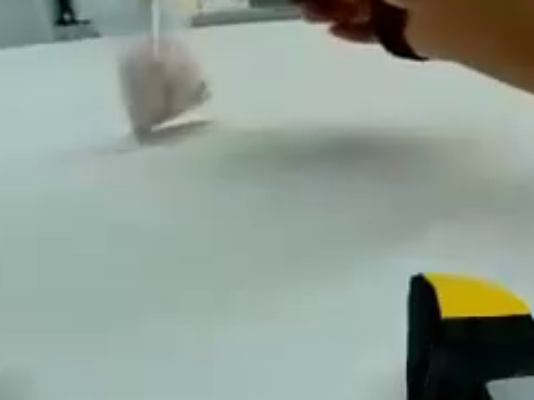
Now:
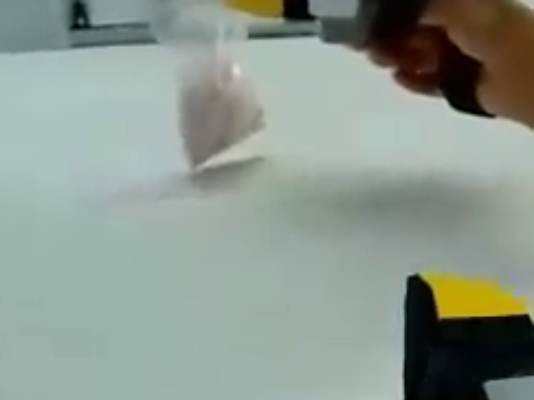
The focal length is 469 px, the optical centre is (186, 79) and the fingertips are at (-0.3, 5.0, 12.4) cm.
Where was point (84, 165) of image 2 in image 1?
[62, 150]
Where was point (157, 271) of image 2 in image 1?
[128, 250]
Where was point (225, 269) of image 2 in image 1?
[197, 242]
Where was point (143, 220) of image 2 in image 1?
[118, 199]
